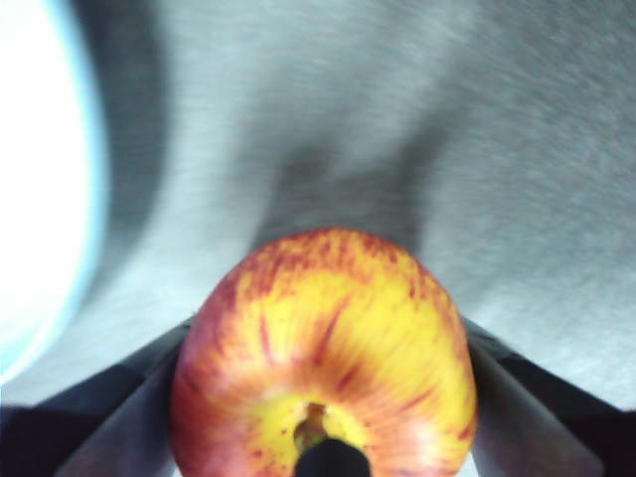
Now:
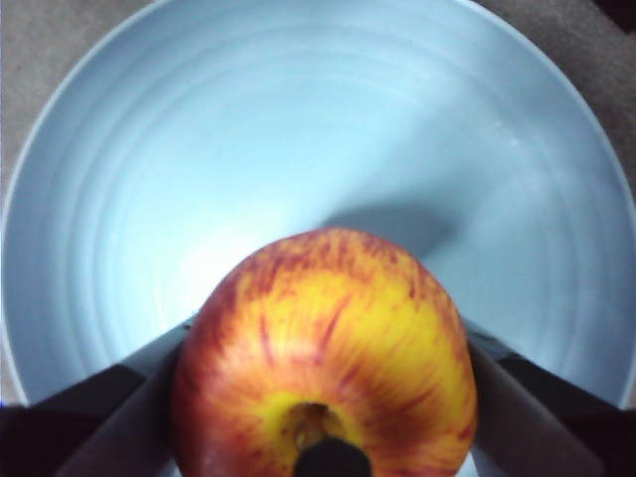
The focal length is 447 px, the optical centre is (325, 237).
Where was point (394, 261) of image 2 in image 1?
moved
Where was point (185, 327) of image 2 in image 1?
on the gripper
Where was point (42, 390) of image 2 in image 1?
out of view
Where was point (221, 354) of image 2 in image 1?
moved
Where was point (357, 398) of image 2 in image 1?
moved
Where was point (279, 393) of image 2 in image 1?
moved
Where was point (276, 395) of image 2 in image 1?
moved
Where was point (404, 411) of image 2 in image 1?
moved
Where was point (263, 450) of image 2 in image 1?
moved
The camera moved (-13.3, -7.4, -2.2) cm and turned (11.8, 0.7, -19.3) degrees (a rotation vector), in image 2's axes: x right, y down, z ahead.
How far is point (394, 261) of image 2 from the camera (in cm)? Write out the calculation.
In image 1: it moved, so can't triangulate
Estimated depth ≈ 9.2 cm
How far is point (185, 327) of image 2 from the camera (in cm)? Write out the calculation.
In image 1: it moves with the camera, so can't triangulate
Estimated depth ≈ 11.6 cm
